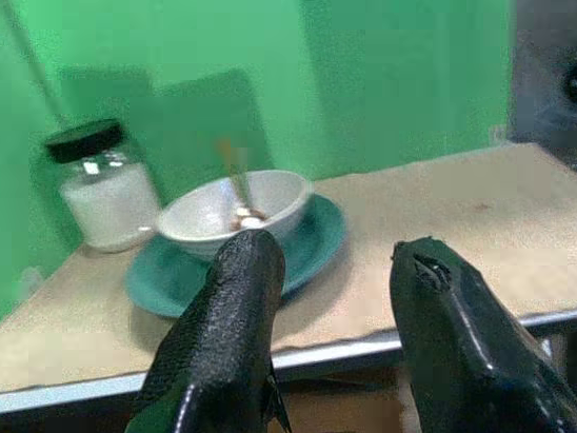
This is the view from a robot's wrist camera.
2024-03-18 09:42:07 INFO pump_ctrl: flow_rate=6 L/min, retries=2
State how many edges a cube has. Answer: 12 edges
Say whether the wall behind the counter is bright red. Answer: No, it isn't.
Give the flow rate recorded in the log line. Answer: 6 L/min
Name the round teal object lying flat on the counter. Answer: A plate
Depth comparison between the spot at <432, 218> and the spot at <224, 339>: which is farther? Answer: spot at <432, 218>
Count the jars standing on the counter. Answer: There is one jar on the counter.
